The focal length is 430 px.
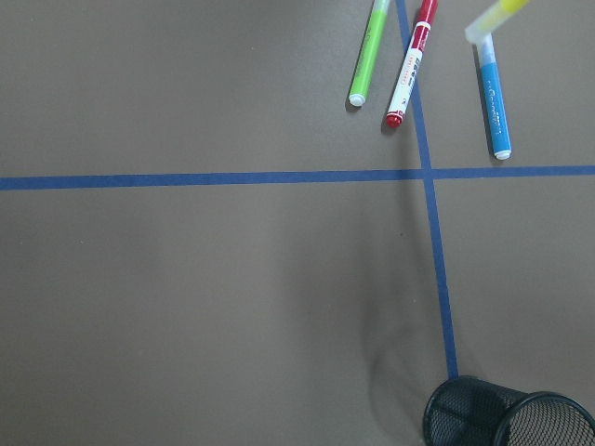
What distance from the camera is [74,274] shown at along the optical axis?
333 mm

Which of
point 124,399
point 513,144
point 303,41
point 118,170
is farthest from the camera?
point 513,144

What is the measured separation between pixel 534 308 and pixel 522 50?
10.66 inches

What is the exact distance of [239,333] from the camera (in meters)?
0.35

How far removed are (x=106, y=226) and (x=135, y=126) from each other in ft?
0.28

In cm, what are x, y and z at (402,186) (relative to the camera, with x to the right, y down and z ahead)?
(9.7, -3.6, 40.1)

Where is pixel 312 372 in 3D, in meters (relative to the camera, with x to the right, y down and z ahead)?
(0.013, 0.121, 0.355)

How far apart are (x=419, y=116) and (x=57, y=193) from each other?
0.33 meters

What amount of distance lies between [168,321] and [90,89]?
20.3 cm

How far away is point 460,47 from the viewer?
44.3cm

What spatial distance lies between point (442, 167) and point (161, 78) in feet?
0.88

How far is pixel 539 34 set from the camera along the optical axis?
1.530ft

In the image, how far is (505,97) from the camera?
17.43 inches

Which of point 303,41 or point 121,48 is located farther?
point 303,41

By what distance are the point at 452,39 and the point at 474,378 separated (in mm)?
332

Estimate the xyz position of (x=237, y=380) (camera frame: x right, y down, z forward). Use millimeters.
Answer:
(-48, 124, 343)

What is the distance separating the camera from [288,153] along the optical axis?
385mm

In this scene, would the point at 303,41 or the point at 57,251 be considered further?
the point at 303,41

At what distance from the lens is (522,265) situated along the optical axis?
16.22 inches

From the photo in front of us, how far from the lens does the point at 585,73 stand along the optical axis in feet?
1.54

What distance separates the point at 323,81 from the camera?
405 millimetres

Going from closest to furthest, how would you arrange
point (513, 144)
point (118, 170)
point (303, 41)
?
1. point (118, 170)
2. point (303, 41)
3. point (513, 144)

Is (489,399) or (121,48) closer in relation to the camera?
(489,399)
